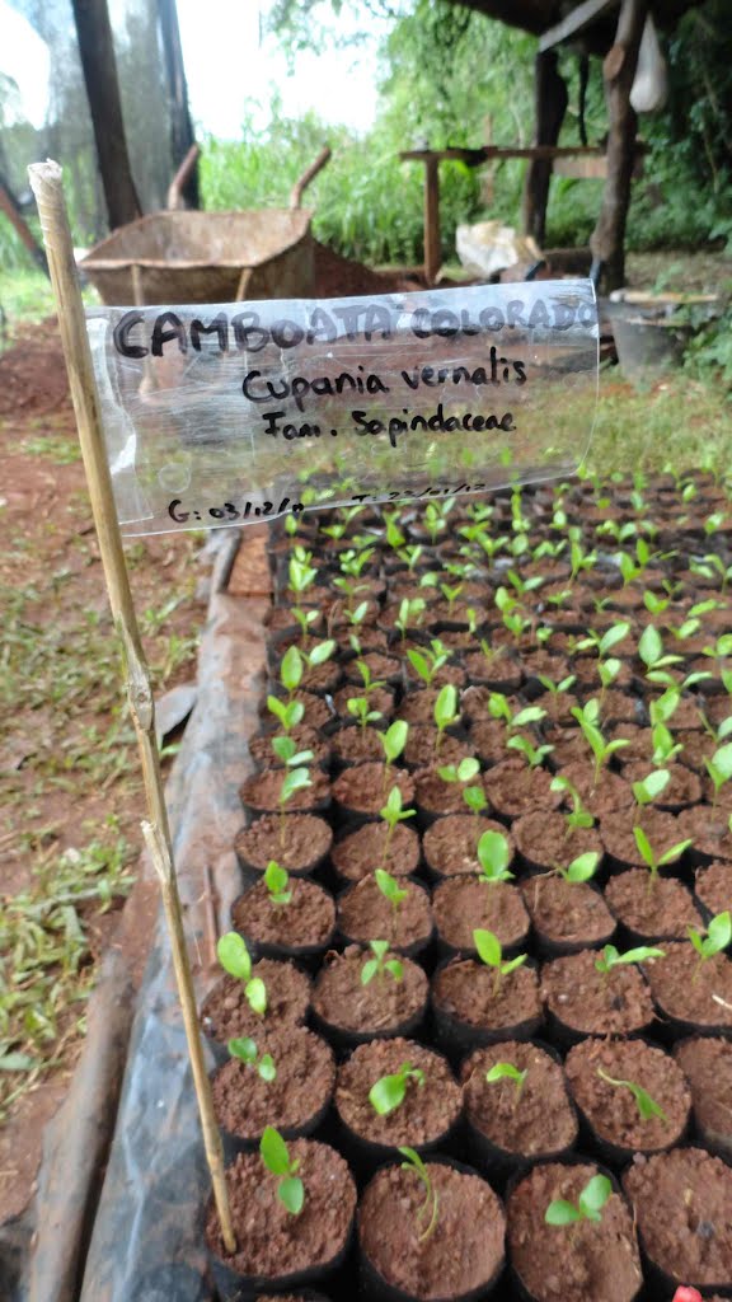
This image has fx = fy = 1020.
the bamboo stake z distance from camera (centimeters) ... 45.0
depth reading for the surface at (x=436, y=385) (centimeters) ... 62.3
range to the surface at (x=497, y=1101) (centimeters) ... 67.2
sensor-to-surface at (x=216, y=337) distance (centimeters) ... 54.9
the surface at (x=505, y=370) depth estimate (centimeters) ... 62.8
